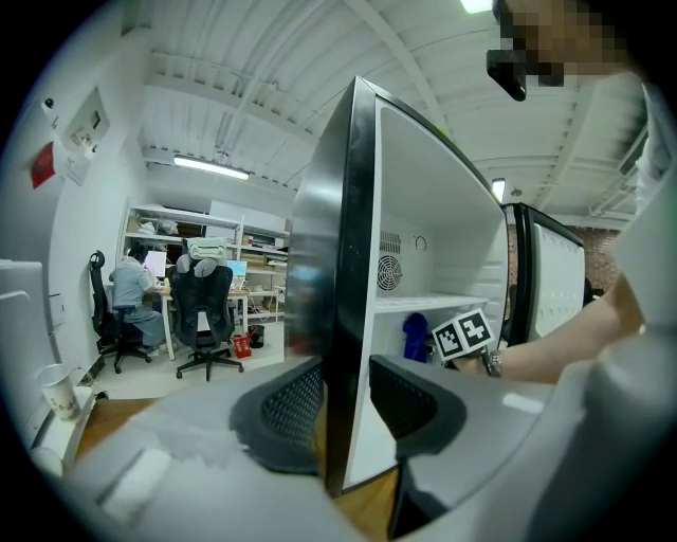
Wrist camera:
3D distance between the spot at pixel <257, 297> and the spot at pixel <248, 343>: 1.66 m.
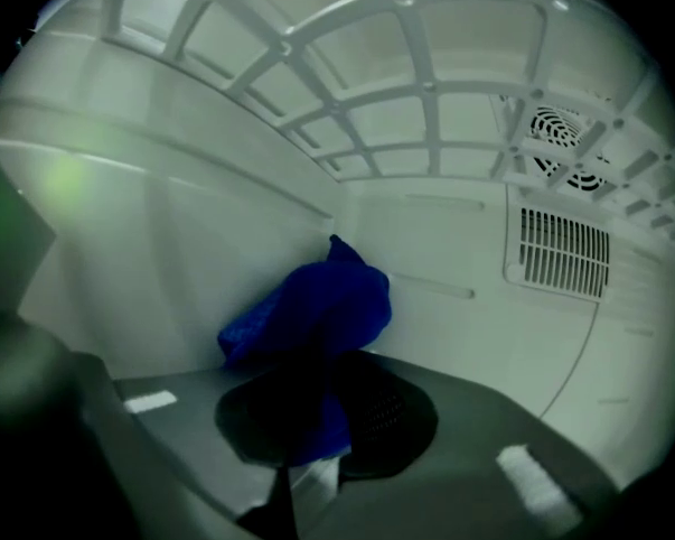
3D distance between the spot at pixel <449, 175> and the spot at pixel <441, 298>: 0.08 m.
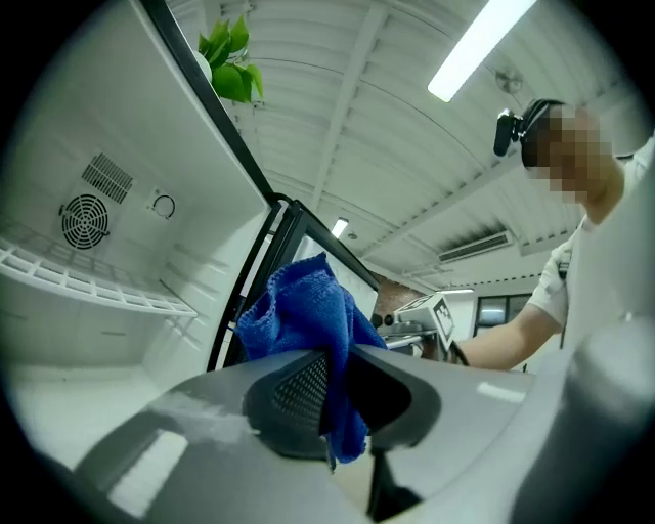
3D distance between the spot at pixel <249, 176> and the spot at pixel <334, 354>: 0.22 m.
